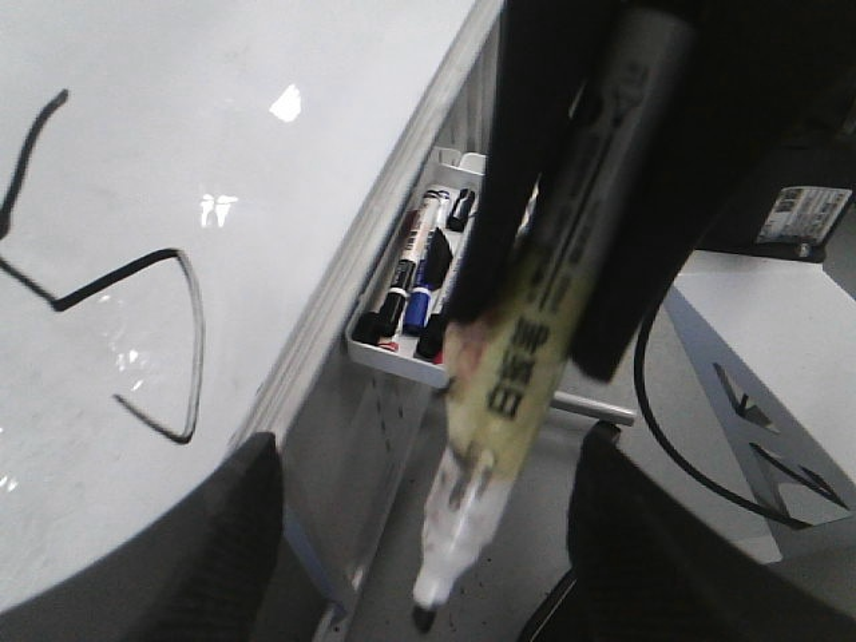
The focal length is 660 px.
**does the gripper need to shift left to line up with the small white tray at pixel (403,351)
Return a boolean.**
True

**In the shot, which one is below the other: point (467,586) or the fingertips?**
Point (467,586)

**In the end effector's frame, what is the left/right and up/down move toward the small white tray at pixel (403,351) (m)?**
Left 0.014 m and down 0.135 m

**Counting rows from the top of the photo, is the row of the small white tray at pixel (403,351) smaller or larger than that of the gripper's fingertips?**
Smaller

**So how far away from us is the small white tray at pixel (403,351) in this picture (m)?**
0.480 m

